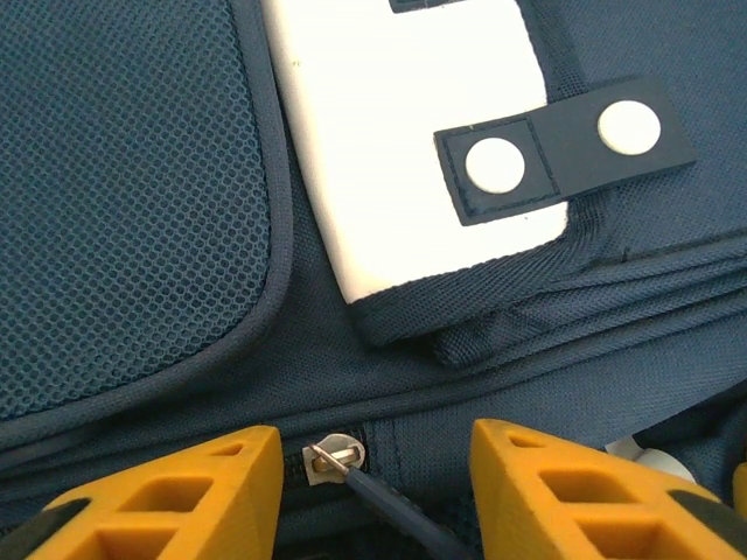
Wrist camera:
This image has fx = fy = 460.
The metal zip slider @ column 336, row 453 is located 12 millimeters from the end effector's fingertips.
